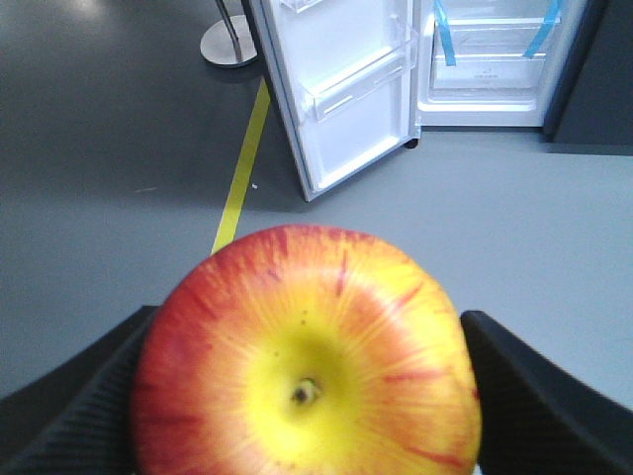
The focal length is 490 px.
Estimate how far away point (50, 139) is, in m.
1.756
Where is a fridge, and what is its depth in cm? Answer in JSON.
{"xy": [366, 71], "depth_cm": 106.7}
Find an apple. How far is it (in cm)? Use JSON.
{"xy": [307, 353], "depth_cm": 9.4}
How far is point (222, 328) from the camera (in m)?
0.093
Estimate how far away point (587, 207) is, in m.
1.279
